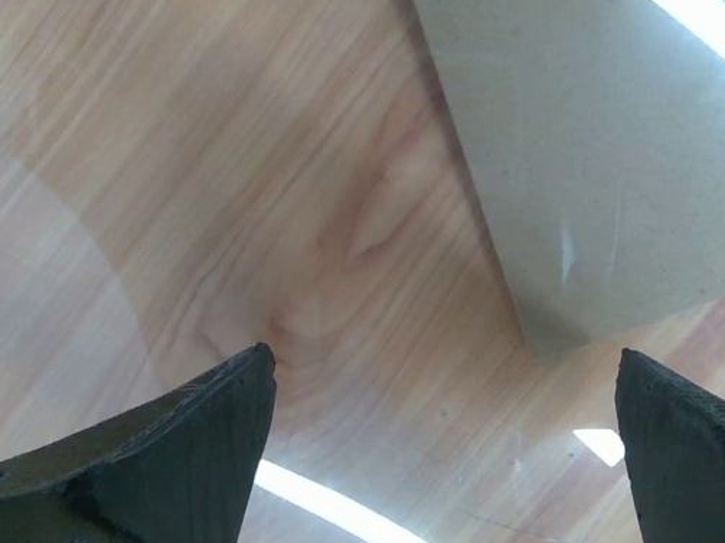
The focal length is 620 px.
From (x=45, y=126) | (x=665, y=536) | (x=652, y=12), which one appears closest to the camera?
(x=665, y=536)

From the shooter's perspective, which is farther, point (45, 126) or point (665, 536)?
point (45, 126)

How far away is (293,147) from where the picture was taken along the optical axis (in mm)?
159

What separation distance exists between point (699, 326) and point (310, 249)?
10.6cm

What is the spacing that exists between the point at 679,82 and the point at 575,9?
0.031 meters

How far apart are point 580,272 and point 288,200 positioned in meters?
0.077

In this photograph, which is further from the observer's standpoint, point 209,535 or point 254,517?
point 254,517

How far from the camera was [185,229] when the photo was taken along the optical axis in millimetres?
165

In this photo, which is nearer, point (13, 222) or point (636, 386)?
point (636, 386)

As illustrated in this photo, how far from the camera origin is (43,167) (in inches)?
6.50

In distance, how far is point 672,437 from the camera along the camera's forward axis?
0.106 meters

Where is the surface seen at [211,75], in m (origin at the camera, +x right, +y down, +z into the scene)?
(-0.036, -0.047, 0.158)

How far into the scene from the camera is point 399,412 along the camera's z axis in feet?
0.555

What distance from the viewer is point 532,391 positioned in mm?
165

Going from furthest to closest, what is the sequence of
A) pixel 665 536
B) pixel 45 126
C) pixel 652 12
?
1. pixel 45 126
2. pixel 652 12
3. pixel 665 536

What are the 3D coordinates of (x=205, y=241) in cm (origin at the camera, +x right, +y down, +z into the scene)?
(-3.9, -0.8, 16.5)

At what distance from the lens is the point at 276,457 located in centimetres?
17.4

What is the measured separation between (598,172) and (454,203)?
0.122 ft

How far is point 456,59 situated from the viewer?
15.0 centimetres

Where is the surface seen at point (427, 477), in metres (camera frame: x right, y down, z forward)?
(0.018, 0.058, 0.172)

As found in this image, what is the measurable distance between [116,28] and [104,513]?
12.0 cm

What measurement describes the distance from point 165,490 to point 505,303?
0.319 ft

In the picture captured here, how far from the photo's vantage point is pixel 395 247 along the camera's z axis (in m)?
0.162
